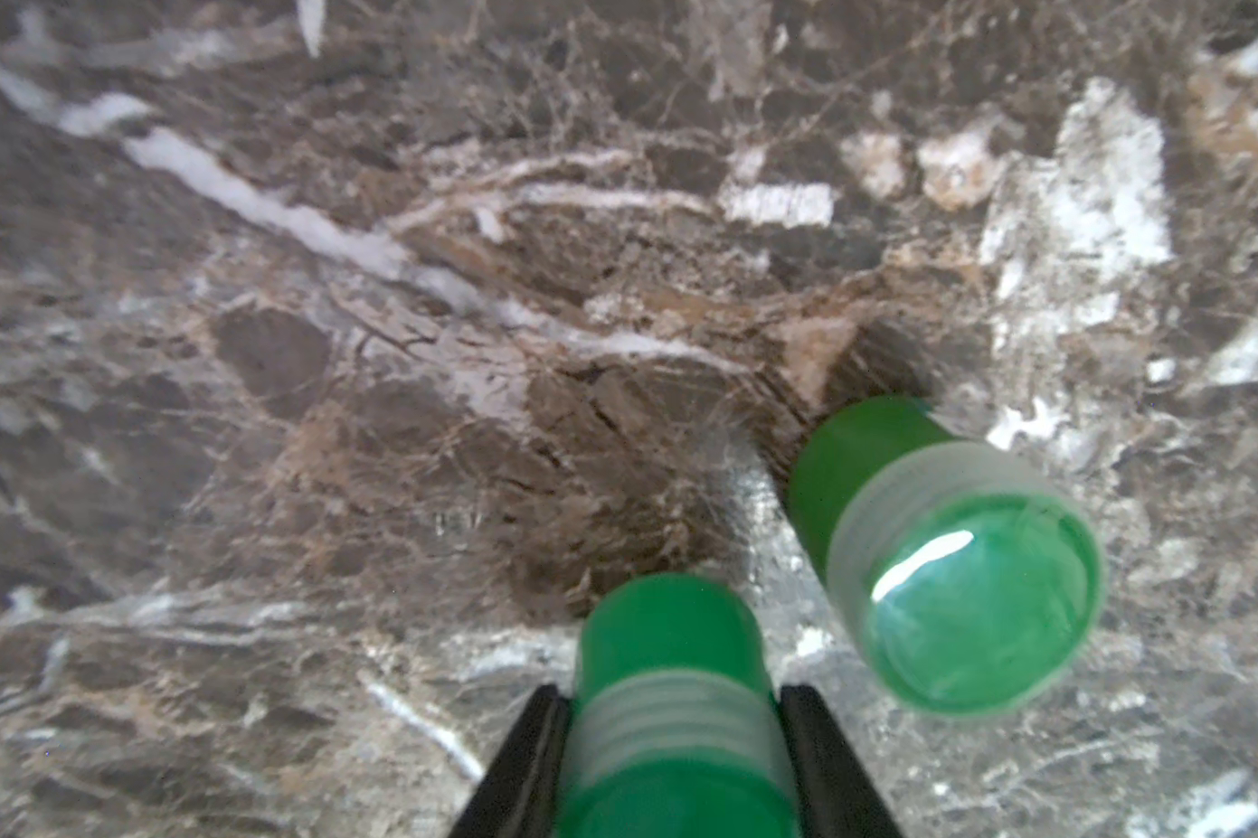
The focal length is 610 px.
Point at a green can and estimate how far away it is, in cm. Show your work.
Position in the image: (952, 552)
Opposite edges: (838, 609), (1054, 486)
Size in the image = √((1054 − 838)² + (609 − 486)²) = 249 px
True size ≈ 3.2 cm
Distance = focal length × true size ÷ size in the image = 610 × 3.2 ÷ 249 = 7.8 cm
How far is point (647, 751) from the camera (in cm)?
7.0
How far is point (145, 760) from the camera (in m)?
0.111
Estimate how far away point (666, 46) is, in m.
0.086
